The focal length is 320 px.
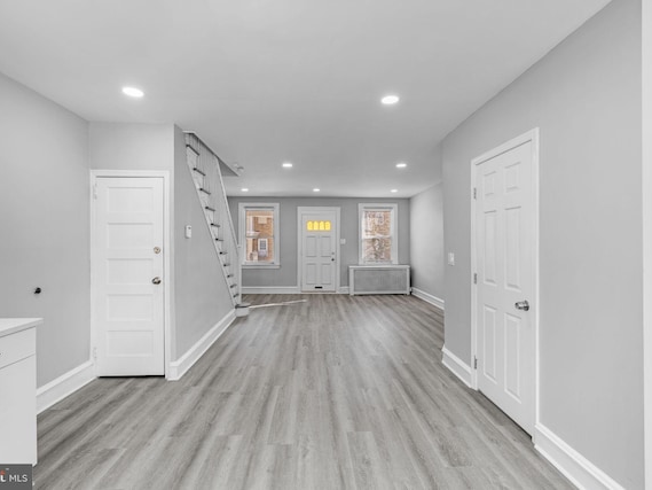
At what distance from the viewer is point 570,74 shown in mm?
1868

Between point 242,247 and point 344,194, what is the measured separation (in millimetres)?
3020

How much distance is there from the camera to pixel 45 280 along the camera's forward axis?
8.33ft

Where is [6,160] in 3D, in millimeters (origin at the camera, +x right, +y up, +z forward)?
(-2296, 609, 2223)

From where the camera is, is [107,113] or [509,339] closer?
[509,339]

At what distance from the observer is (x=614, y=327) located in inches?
62.5

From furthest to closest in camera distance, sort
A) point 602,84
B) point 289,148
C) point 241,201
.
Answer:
point 241,201
point 289,148
point 602,84

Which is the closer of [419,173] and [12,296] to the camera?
[12,296]

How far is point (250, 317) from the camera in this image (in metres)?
5.68

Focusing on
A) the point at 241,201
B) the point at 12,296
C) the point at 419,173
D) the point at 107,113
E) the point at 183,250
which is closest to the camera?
the point at 12,296

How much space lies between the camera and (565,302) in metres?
1.90

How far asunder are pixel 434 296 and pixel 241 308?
407cm

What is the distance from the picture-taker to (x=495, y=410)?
100 inches

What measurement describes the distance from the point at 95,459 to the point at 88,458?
50 millimetres

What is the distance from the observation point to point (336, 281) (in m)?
8.32

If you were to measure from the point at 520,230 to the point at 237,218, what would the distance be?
698cm

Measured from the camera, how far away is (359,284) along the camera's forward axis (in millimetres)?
8113

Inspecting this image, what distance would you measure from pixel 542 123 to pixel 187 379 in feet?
11.9

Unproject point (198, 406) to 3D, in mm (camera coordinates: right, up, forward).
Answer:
(-1045, -1323, 2572)

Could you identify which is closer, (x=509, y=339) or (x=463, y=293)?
(x=509, y=339)

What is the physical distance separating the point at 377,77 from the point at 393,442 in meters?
2.55

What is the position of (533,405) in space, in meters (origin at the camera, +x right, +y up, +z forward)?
(1.40, -1.08, 2.17)

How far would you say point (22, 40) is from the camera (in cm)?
186
